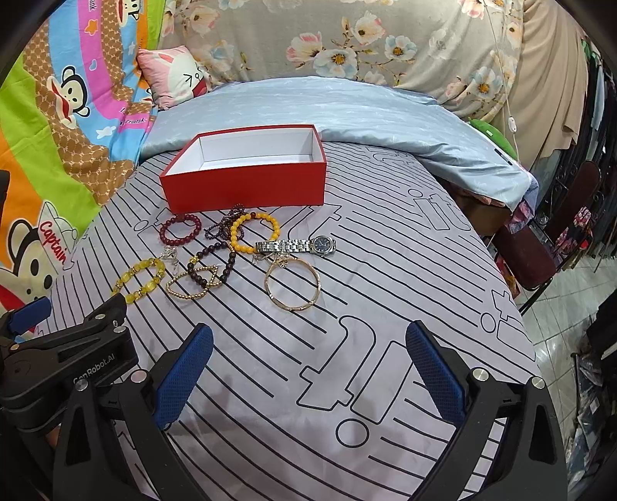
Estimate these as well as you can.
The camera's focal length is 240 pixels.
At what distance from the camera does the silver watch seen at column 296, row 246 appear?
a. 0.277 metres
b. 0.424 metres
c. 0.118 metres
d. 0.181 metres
a

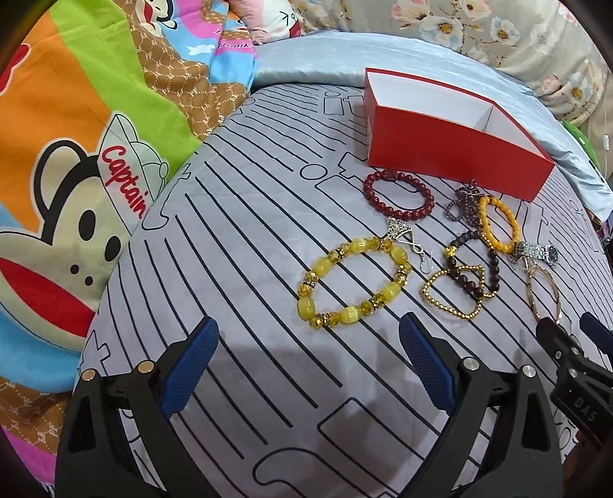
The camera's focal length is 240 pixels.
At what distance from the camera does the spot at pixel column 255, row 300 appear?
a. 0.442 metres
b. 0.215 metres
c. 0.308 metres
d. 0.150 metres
d

